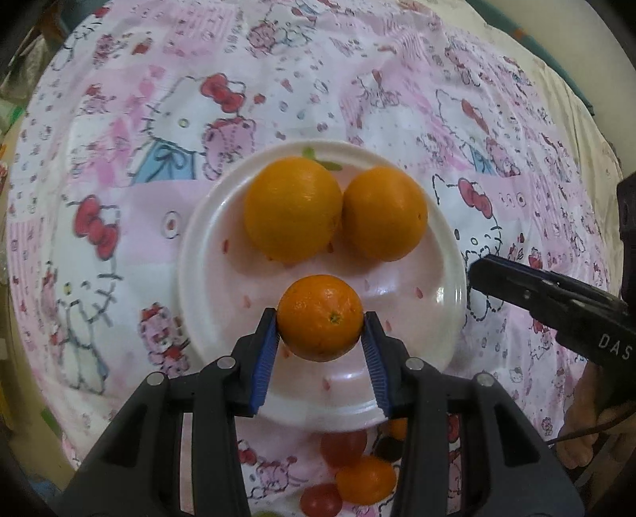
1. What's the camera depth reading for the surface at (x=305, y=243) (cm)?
13 centimeters
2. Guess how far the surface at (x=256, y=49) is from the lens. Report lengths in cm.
21 centimeters
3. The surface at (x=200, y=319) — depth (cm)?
12 centimeters
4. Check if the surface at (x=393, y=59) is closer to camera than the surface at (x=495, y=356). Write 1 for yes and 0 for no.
0
